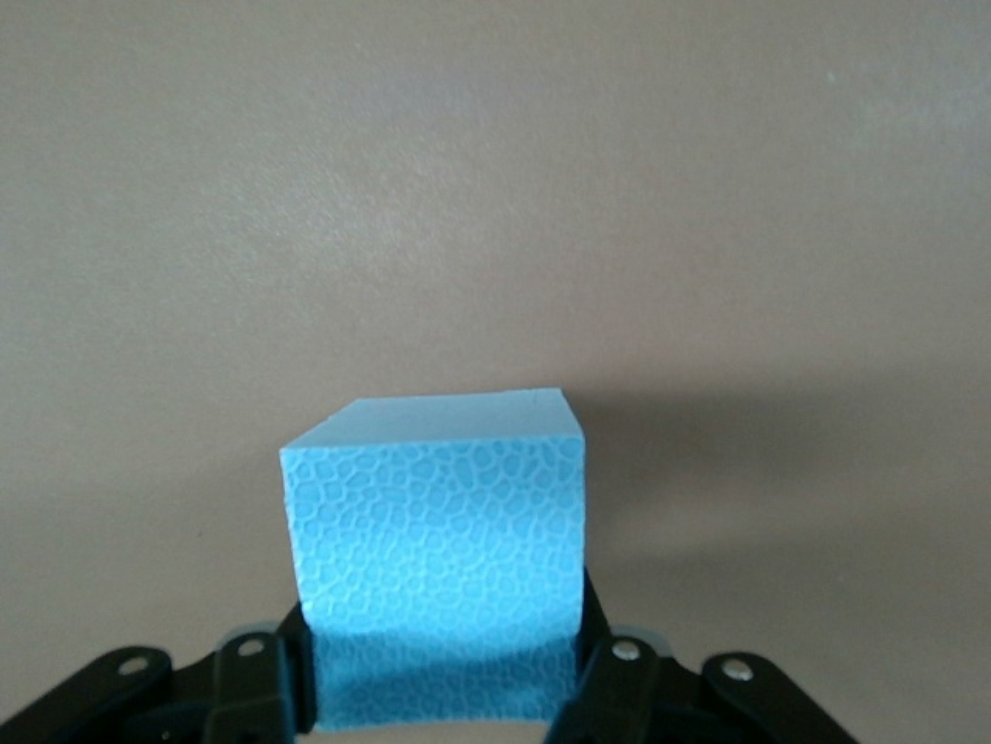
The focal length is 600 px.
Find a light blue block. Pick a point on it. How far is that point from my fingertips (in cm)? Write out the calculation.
Where the fingertips would meet: at (460, 592), depth ≈ 16.4 cm
Light blue block: at (435, 507), depth ≈ 11.4 cm
Ahead = object depth - fingertip depth = 11.4 - 16.4 = -5.0 cm
Right of the fingertips ≈ -0.1 cm
Down from the fingertips ≈ -3.4 cm
Straight-line distance = sqrt(ahead^2 + right^2 + down^2) = sqrt((-5.0)^2 + (-0.1)^2 + (-3.4)^2) = 6.0 cm
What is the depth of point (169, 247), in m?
0.172
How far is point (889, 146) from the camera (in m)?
0.165
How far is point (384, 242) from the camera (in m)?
0.171
